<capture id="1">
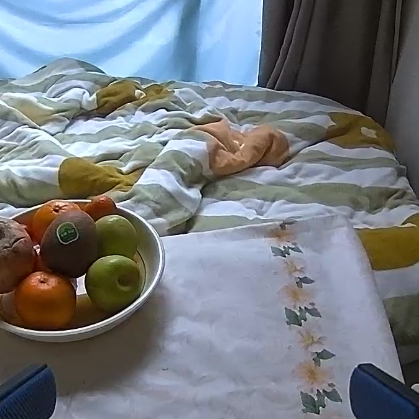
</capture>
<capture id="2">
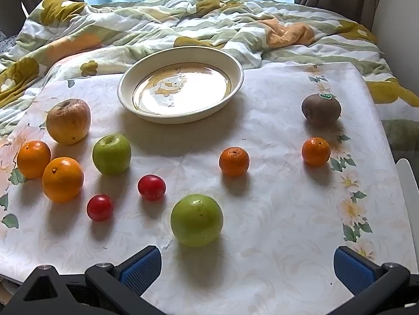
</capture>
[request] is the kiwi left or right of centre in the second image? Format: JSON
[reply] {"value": "right"}
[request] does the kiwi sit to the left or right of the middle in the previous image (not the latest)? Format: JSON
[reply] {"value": "left"}
